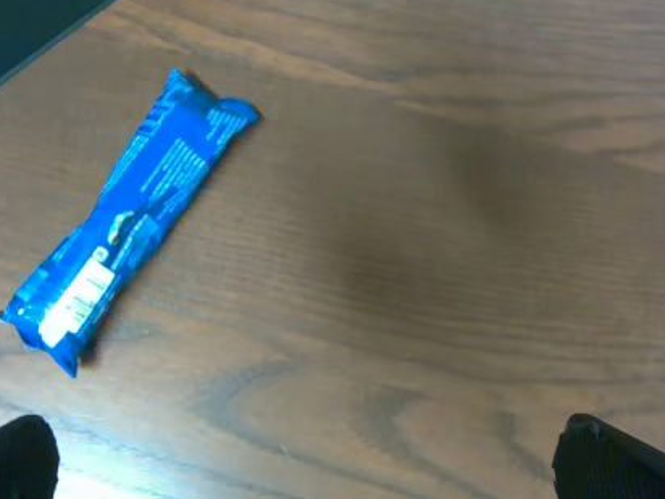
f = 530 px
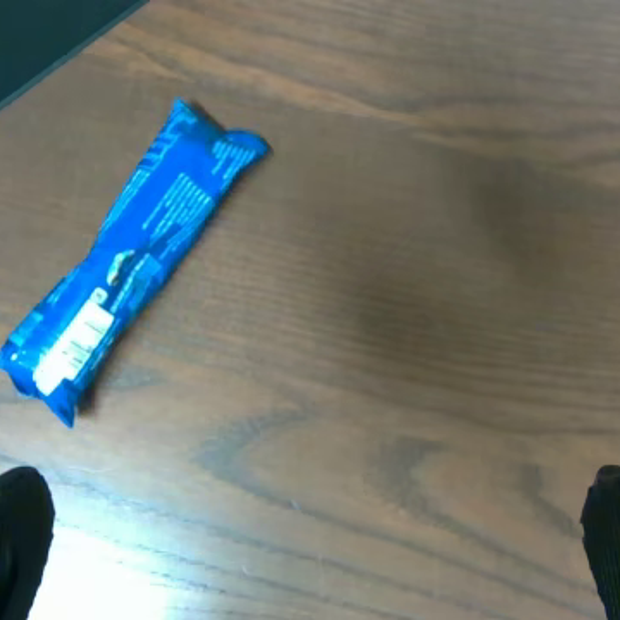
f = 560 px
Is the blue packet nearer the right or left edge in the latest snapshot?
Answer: left
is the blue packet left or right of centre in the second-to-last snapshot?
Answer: left
